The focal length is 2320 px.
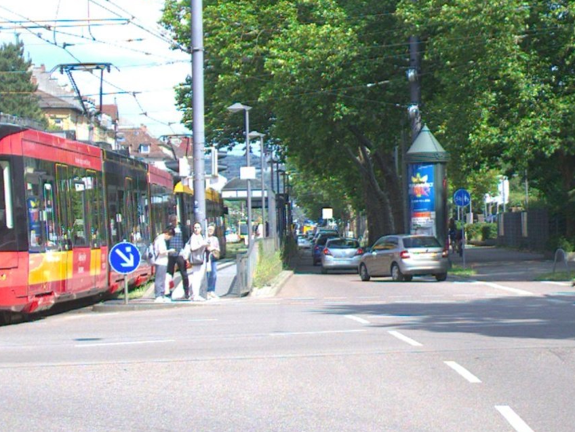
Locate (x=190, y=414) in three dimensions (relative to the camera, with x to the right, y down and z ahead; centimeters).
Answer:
(-81, 164, 1941)

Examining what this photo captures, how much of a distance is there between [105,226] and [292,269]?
13097mm

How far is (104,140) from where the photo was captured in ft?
170

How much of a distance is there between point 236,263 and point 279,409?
3075 centimetres

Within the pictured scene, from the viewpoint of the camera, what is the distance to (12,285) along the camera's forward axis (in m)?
36.3

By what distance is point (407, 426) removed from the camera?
18123mm

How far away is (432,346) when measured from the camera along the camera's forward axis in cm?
2871

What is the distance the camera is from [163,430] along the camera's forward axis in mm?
17789

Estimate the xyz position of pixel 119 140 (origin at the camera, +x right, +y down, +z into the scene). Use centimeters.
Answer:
(-386, -172, 5320)

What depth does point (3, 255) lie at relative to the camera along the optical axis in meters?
36.0

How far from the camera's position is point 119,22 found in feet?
164

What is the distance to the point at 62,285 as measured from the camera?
3967 centimetres

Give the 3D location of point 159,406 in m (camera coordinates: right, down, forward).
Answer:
(-1.11, 1.64, 20.18)

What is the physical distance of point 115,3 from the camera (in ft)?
164
